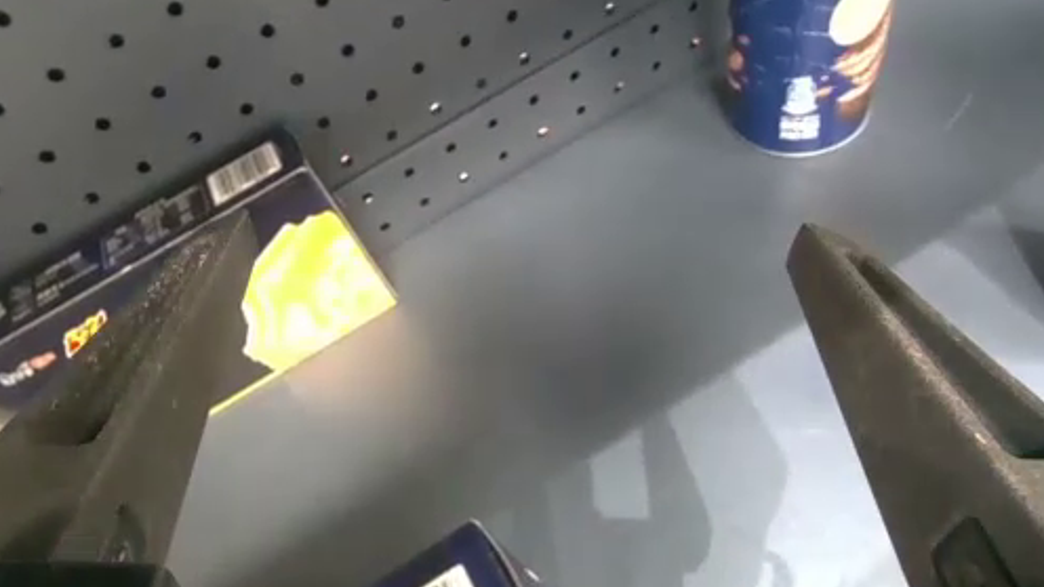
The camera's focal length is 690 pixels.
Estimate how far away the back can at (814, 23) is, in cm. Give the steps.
Real size ≈ 6.5 cm
Edge pixels: (729, 18), (889, 28)
Size in the image = √((889 - 729)² + (28 - 18)²) = 160 px
Distance from the camera = focal length × real size / size in the image = 690 × 6.5 / 160 = 28.0 cm
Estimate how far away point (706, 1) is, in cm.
36.4
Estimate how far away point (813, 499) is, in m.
0.257
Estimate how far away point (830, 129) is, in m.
0.329
